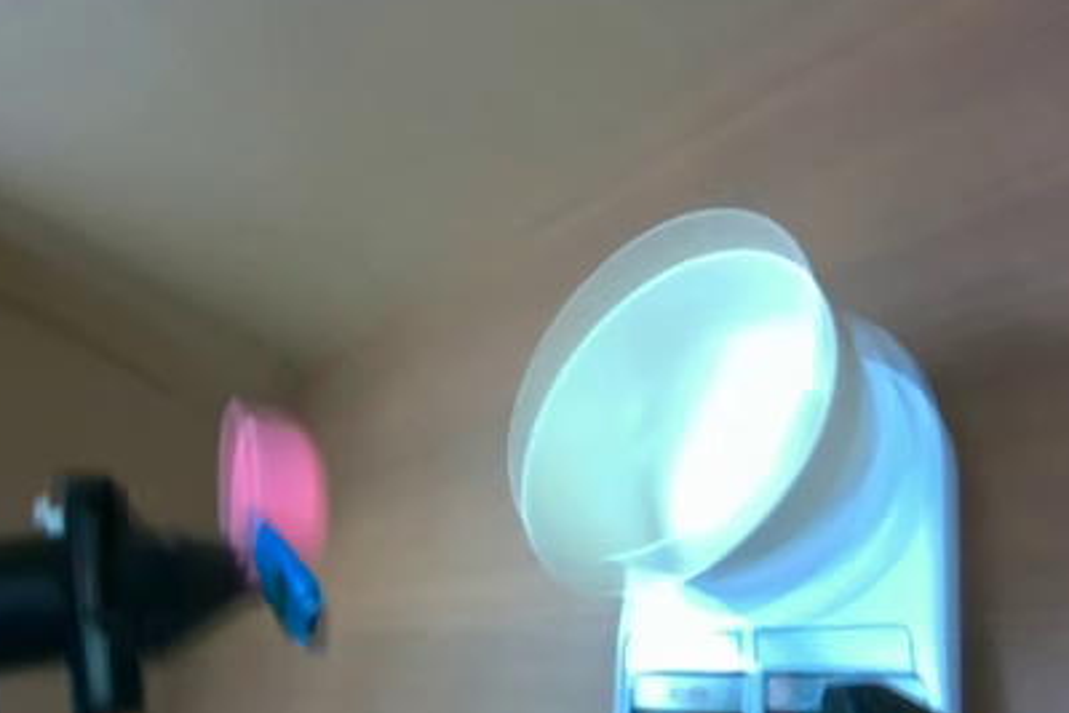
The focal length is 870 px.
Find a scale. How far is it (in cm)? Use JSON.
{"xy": [733, 463], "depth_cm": 41.4}
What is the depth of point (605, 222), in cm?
70.2
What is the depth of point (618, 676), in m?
0.43
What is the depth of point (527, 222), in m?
0.80
